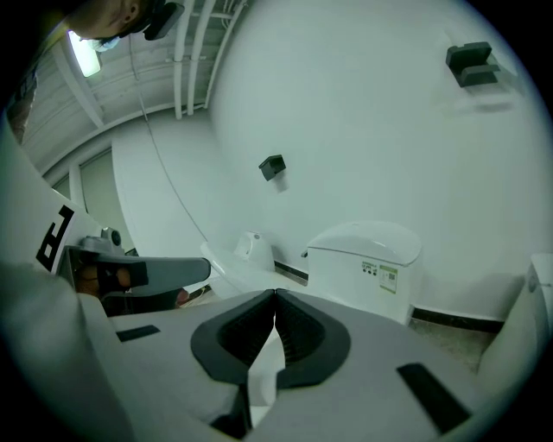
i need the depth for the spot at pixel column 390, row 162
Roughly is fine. 38 centimetres.
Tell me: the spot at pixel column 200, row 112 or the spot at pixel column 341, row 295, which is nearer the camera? The spot at pixel column 341, row 295.
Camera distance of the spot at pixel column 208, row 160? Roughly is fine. 166 centimetres.
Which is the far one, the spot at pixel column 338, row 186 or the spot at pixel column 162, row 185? The spot at pixel column 162, row 185.
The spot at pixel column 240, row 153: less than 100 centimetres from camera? No.
